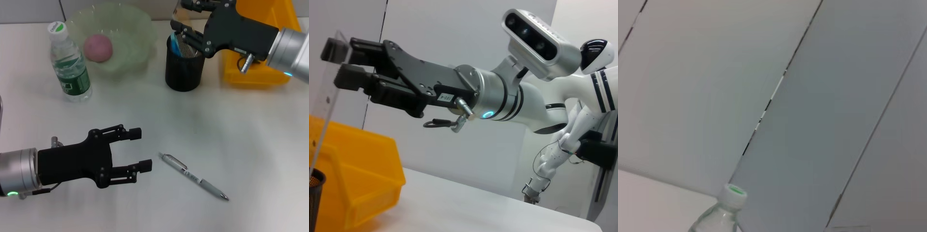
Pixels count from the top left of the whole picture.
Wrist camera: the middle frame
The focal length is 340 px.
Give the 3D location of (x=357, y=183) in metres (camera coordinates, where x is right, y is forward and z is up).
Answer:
(-0.167, 0.532, -0.106)

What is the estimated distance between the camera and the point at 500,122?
82.0cm

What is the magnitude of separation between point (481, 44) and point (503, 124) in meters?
0.201

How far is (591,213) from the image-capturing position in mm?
2035

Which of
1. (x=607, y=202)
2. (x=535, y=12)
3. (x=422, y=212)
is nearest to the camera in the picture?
(x=422, y=212)

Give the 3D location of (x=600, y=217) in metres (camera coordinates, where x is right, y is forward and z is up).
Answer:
(0.780, 1.957, -0.579)

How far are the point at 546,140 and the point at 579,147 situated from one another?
508 mm

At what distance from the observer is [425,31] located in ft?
2.732

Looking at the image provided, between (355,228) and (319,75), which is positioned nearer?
(355,228)

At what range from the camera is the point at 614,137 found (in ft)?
6.436

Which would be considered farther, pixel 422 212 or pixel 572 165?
pixel 572 165

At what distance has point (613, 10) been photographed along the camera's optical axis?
7.927 ft

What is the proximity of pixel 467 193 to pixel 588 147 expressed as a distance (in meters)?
1.393

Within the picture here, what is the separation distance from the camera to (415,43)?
2.750ft

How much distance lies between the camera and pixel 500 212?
0.666 metres

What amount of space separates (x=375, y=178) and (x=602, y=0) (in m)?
2.378

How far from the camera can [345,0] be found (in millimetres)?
682

